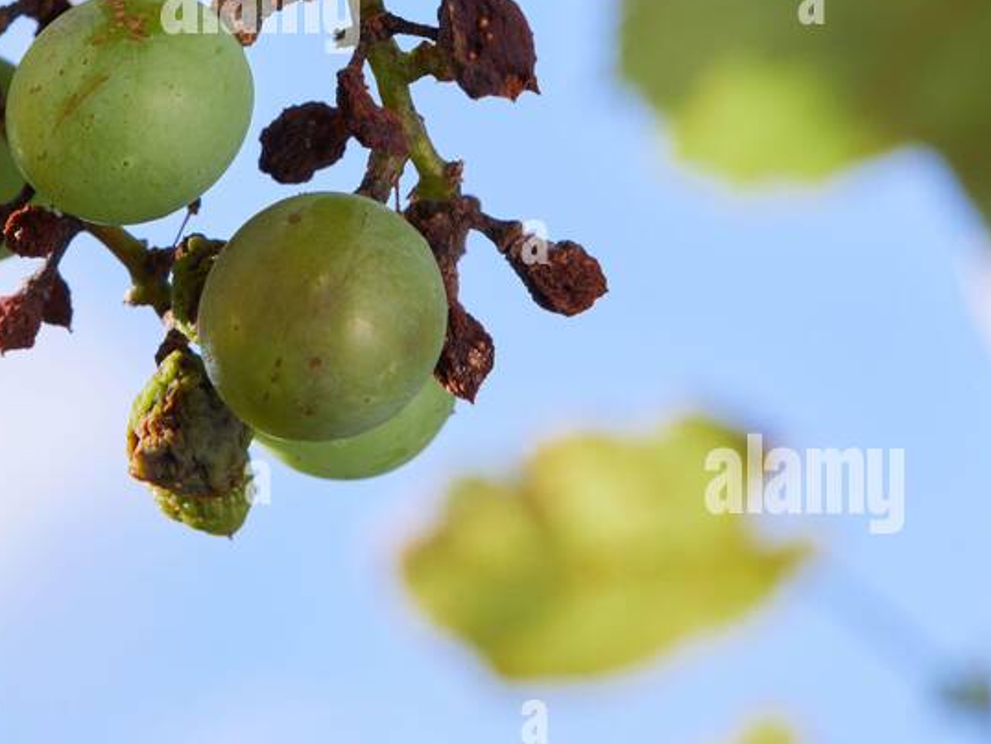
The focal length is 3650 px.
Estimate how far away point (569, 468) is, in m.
0.441
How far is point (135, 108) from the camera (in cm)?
20.7
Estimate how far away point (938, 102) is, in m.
0.411
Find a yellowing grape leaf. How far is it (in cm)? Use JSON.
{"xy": [595, 554], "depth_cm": 44.2}
